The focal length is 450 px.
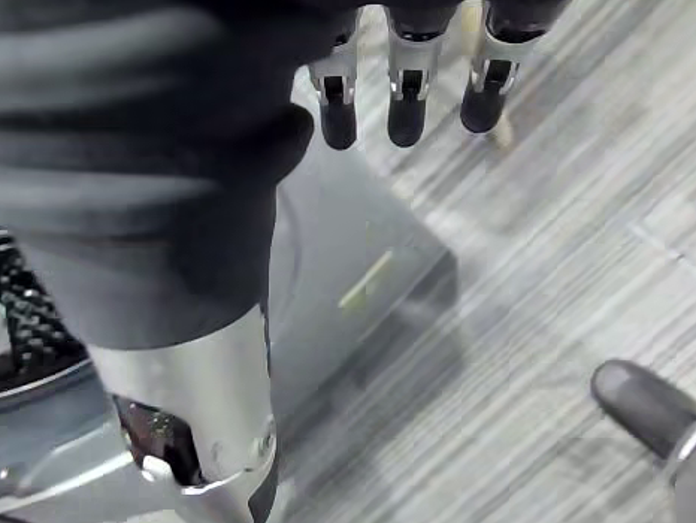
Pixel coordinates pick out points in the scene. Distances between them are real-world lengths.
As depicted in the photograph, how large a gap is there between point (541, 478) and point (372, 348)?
27.3 cm

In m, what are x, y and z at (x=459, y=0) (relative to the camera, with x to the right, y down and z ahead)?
(0.018, -0.041, 0.069)

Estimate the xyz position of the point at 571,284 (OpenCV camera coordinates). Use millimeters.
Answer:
(289, 29, 585)

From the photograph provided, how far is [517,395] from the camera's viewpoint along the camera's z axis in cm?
58.3

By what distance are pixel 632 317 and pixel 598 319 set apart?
0.04 meters

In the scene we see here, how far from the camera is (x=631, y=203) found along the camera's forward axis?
57.4 cm

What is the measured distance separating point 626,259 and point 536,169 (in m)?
0.17

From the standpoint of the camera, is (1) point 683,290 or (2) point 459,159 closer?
(1) point 683,290

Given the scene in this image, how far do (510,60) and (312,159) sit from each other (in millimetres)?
251

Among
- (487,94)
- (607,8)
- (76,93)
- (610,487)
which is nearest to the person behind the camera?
(76,93)

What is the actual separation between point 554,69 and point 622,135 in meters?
0.15

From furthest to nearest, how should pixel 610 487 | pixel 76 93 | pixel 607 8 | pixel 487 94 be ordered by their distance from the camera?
pixel 607 8 > pixel 610 487 > pixel 487 94 > pixel 76 93

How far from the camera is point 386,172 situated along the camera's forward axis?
30.28 inches

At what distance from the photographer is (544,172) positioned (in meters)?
0.64

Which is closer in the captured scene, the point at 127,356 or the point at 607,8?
the point at 127,356

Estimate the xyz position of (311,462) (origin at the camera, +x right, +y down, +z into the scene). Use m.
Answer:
(-0.055, 0.301, 0.698)

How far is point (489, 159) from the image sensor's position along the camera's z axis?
2.244ft

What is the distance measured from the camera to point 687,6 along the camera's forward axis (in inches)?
23.52

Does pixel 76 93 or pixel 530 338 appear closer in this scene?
pixel 76 93

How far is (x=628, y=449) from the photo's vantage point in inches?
20.27

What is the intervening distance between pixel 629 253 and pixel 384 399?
0.38 meters

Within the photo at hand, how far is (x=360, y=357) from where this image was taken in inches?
27.63

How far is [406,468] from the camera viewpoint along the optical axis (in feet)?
2.06
